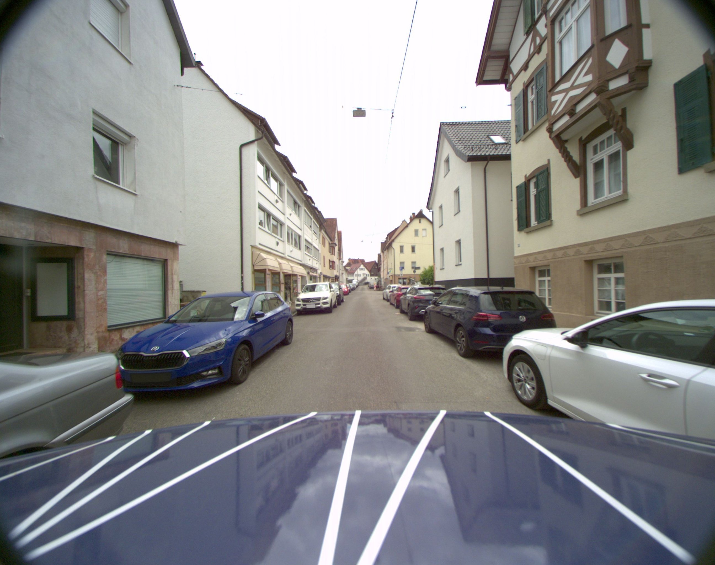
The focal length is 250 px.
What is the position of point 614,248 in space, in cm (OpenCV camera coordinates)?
(575, -83, 566)

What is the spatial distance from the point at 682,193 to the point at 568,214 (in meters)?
2.41

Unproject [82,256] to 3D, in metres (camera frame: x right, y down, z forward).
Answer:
(-5.66, -0.59, 5.14)

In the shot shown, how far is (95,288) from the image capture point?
211 inches

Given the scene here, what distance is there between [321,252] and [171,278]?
26936 millimetres

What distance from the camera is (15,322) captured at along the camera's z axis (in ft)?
16.0

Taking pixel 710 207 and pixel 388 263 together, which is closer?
pixel 710 207

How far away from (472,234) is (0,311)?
49.2 ft

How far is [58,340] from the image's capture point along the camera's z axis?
16.5ft

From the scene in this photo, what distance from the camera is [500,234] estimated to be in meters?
12.4

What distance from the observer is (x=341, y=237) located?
217 feet

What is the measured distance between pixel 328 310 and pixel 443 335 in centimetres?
788

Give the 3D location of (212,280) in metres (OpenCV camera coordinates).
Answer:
(-7.36, -0.23, 12.66)

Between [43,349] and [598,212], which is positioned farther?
[598,212]

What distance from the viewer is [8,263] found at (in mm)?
4834

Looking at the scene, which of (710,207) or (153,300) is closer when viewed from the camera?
(710,207)

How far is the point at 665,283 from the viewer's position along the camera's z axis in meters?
4.71

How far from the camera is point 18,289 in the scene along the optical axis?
4928 millimetres

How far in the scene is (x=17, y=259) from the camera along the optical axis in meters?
4.92

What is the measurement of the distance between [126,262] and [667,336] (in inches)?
358

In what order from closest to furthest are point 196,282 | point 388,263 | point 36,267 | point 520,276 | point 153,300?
point 36,267 < point 153,300 < point 520,276 < point 196,282 < point 388,263

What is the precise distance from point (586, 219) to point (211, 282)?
14703 mm

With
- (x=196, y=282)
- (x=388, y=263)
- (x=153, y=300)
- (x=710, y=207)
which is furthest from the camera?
(x=388, y=263)
